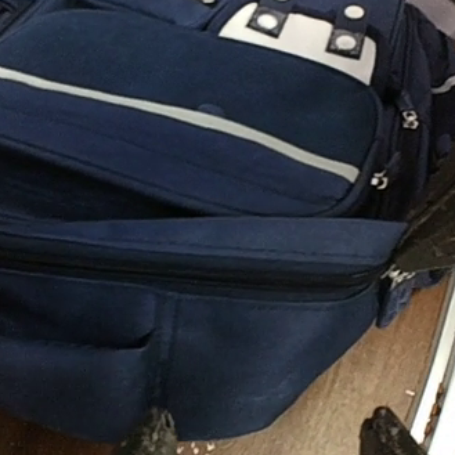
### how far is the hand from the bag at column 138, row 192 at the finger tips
114 mm

